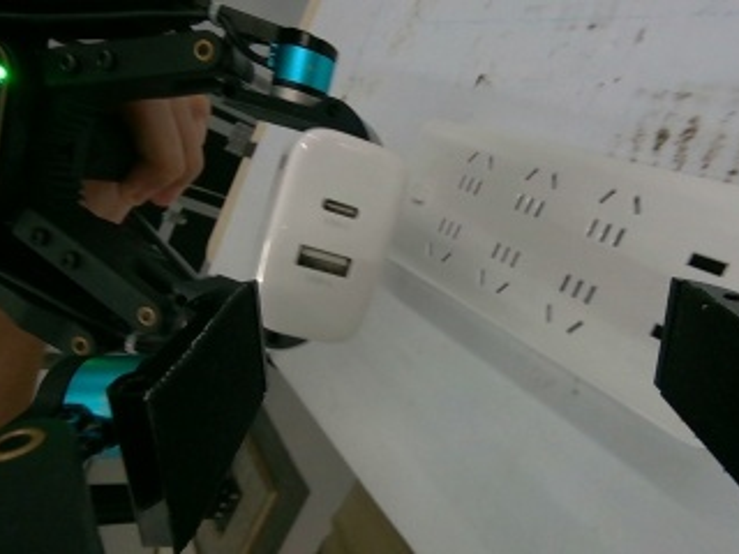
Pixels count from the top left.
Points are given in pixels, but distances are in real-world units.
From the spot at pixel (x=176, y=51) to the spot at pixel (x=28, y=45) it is 4.1 cm.
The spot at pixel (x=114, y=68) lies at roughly 13.1 cm from the camera.
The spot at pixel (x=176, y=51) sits 12.7 cm from the camera.
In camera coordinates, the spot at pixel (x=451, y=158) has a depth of 27.7 cm.
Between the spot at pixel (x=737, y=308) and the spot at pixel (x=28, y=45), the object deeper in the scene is the spot at pixel (x=28, y=45).
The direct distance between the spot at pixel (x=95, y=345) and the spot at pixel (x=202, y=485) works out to 8.4 cm.
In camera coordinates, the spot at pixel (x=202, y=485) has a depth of 7.4 cm.
